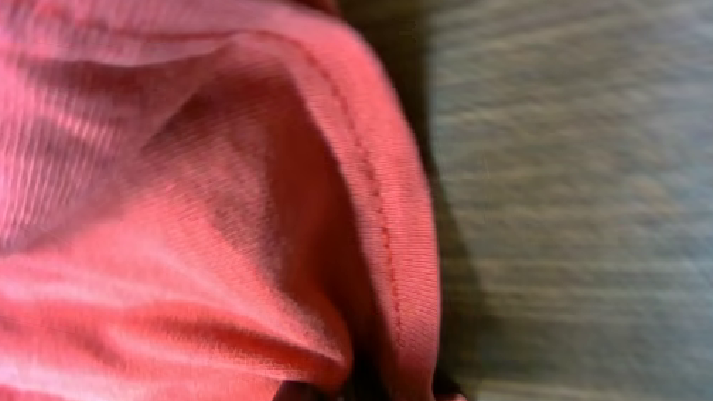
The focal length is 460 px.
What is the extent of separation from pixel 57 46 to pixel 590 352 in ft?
0.35

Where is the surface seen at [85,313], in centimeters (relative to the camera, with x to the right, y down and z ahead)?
(-6.4, 2.7, 10.5)

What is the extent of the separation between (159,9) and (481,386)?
8.8 cm

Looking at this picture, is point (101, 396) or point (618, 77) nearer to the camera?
point (618, 77)

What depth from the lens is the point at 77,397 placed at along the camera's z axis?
11.6 cm

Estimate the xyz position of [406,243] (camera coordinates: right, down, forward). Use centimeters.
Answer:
(0.8, 0.7, 7.8)

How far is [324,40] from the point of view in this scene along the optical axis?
0.07 m

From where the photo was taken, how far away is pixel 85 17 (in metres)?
0.08

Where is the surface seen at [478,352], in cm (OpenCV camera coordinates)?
(2.2, 2.8, 8.4)

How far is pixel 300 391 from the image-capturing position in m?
0.07

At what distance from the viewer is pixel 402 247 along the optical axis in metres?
0.08

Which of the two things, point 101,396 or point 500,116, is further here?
point 101,396

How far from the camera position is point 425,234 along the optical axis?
76mm

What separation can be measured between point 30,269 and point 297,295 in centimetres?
6.9

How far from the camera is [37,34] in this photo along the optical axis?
83 mm

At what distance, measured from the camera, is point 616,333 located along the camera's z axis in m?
0.07

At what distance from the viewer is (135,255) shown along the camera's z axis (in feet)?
0.30

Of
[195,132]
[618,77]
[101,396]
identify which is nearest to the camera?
[618,77]

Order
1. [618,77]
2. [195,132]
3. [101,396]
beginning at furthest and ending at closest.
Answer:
[101,396], [195,132], [618,77]

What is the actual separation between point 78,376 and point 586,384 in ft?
0.37

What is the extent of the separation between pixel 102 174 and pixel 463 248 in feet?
0.23

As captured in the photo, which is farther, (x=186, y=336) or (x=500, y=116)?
(x=186, y=336)

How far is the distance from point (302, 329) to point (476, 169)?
42 millimetres
